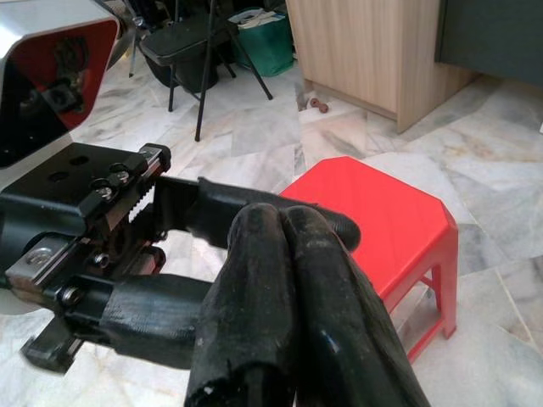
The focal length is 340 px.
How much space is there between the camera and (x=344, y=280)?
62mm

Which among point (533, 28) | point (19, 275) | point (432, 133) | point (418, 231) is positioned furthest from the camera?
point (432, 133)

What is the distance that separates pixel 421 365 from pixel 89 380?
2.939ft

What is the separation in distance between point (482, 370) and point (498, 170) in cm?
63.6

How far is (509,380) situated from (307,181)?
2.030ft

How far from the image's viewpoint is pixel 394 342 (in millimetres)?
66

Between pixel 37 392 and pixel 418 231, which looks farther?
pixel 37 392

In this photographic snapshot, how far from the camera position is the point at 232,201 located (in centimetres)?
13.8

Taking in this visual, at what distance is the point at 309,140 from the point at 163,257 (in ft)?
4.341

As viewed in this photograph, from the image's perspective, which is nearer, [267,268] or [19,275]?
[267,268]

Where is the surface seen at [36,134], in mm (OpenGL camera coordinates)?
(-82, 23, -120)

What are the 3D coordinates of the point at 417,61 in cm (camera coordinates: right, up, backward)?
(50.6, 47.0, -115.2)

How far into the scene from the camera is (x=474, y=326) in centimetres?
80.8

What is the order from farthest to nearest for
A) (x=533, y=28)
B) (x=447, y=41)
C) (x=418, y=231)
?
(x=447, y=41) > (x=533, y=28) > (x=418, y=231)

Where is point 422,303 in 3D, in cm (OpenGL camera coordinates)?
(39.3, -26.9, -86.6)

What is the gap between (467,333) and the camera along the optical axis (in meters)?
0.802

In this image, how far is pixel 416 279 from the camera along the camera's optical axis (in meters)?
0.522

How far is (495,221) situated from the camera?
38.28 inches

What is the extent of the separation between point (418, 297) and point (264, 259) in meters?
0.936

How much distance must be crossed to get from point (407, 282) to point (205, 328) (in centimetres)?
50.6

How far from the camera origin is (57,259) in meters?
0.101

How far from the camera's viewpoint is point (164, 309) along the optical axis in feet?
0.285

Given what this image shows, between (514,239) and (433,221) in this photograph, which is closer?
(433,221)
